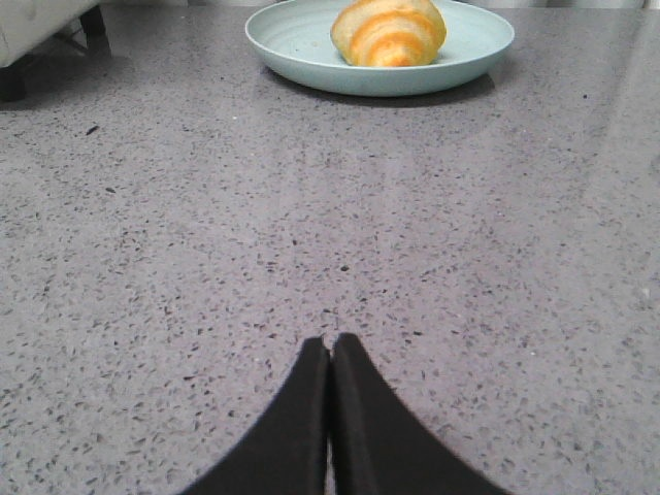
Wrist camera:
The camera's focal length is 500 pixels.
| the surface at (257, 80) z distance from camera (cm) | 37.6 |
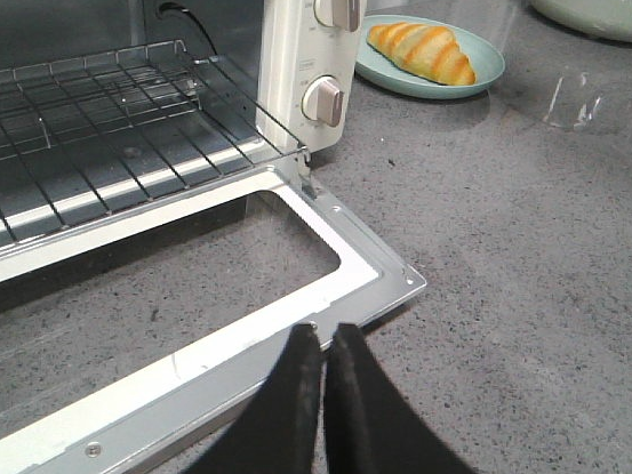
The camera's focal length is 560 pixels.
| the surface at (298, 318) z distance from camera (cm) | 31.9 |
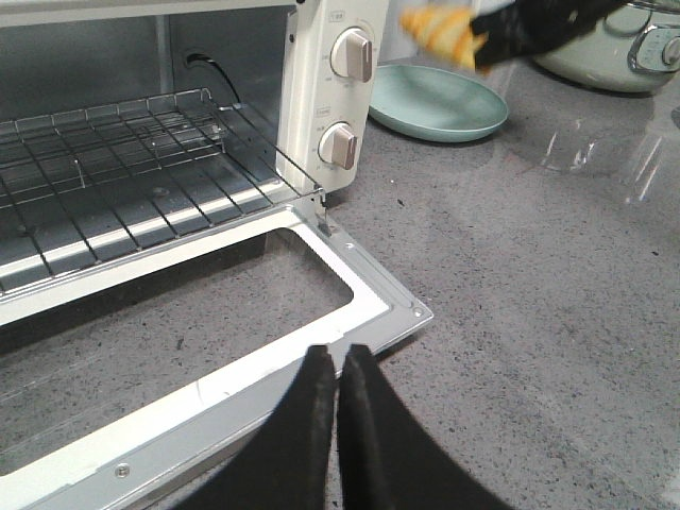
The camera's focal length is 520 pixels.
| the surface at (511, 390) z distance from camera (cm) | 34.6 |
